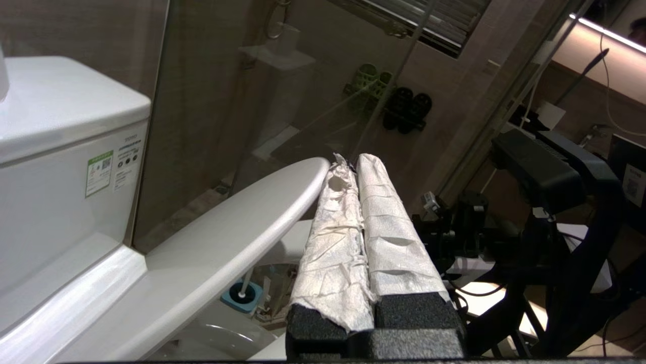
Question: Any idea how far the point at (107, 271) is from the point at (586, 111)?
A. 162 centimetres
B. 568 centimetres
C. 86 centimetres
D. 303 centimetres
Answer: A

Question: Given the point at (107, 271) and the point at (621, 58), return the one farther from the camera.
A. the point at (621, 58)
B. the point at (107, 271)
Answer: A

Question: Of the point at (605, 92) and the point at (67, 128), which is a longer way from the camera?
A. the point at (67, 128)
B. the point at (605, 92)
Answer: B

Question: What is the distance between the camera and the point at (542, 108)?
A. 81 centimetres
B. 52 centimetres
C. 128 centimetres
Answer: C

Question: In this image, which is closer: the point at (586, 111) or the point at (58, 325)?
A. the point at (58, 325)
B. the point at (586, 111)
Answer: A

